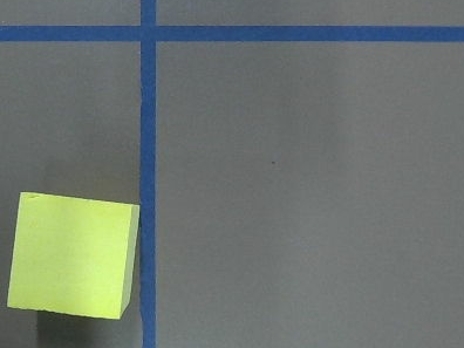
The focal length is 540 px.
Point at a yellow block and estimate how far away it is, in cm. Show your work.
Pixel: (74, 248)
Edges: (67, 312), (80, 198)
Size in pixels = √((80 - 67)² + (312 - 198)²) = 115 px
True size ≈ 6.1 cm
Depth = focal length × true size / size in pixels = 540 × 6.1 / 115 = 28.6 cm
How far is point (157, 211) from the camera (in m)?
0.350
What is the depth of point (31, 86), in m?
0.349
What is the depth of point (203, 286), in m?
0.350
